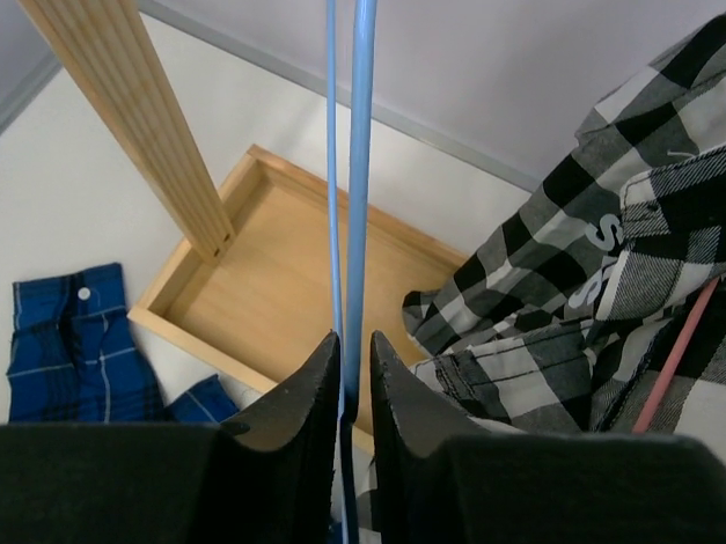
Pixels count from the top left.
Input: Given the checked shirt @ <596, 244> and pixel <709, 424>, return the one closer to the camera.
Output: Pixel <709, 424>.
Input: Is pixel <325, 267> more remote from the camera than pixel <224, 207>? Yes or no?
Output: Yes.
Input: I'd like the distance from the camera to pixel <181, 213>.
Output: 39.3 cm.
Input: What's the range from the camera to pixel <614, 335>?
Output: 21.8 cm.
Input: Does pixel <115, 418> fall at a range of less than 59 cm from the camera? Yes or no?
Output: Yes.
